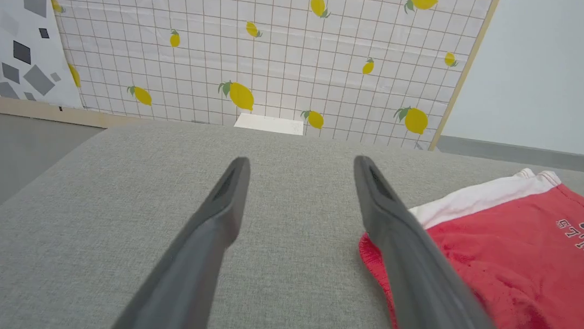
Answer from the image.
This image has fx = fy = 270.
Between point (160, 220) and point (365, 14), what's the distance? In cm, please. About 73.9 centimetres
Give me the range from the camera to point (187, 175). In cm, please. About 29.7 centimetres
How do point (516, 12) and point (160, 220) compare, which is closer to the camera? Point (160, 220)
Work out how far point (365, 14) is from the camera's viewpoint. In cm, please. About 71.3 centimetres
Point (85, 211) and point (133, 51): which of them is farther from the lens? Point (133, 51)
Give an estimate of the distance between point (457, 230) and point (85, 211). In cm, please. About 34.2 centimetres
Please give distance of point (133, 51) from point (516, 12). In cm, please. About 124.9 centimetres
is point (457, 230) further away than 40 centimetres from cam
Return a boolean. False
